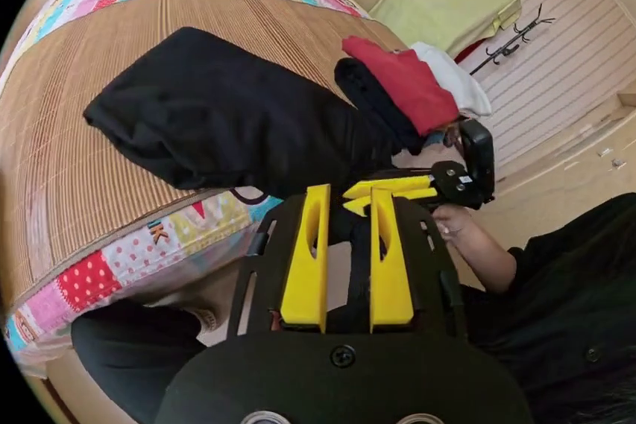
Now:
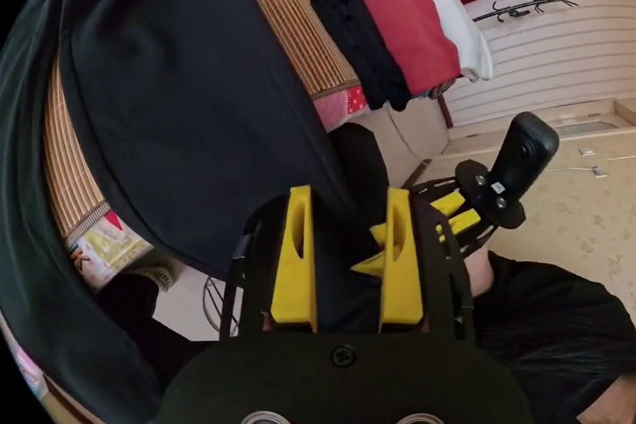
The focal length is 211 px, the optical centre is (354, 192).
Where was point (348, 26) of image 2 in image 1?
[365, 95]
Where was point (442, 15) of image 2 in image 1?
[435, 71]
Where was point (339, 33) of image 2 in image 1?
[359, 101]
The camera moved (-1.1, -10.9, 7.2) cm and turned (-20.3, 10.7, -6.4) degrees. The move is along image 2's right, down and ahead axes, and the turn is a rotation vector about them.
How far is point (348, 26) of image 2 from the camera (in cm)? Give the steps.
Same point in image 1: (365, 95)
Lens distortion: too large to triangulate
Estimated depth: about 36.2 cm
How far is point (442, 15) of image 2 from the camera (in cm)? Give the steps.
Same point in image 1: (435, 71)
Lens distortion: too large to triangulate
Estimated depth: about 43.0 cm
